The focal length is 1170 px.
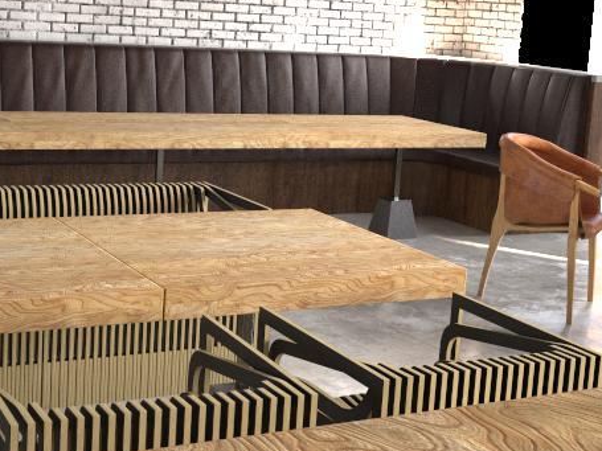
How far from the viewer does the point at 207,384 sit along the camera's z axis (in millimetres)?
3053

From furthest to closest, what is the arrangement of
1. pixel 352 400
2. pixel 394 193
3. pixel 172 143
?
pixel 394 193
pixel 172 143
pixel 352 400

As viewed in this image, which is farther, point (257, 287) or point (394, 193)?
point (394, 193)

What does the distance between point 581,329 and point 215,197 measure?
209 centimetres

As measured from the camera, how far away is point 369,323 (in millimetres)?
5751

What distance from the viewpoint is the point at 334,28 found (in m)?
9.40

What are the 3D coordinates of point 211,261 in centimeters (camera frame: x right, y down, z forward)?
(-27, 11, 350)

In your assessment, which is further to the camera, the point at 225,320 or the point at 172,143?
the point at 172,143

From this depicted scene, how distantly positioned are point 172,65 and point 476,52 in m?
2.88

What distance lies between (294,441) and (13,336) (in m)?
3.02

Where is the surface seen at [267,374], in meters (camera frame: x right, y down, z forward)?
(-0.07, 0.33, 2.64)

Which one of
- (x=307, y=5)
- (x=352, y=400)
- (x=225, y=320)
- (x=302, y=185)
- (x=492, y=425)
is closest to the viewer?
(x=492, y=425)

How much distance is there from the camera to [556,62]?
31.5 feet

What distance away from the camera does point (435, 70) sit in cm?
916

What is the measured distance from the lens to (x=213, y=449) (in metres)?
1.33

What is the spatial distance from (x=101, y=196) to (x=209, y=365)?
2.05 m

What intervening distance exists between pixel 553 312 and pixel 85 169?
3.19 meters

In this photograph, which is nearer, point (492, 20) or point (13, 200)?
point (13, 200)

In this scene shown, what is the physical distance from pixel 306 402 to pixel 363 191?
621 centimetres

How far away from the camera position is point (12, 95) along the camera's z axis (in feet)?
25.4

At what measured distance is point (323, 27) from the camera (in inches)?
368

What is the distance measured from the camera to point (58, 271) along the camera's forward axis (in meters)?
3.25

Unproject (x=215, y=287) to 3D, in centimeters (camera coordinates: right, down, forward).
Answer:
(-23, 17, 321)
